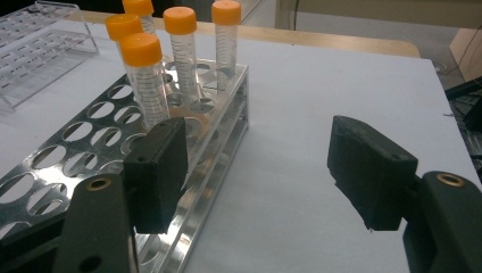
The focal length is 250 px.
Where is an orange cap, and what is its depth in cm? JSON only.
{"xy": [180, 15], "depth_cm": 15.8}
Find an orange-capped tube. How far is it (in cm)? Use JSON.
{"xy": [141, 50], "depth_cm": 12.9}
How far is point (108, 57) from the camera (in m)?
0.390
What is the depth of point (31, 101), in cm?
31.6
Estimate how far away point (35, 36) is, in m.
0.322
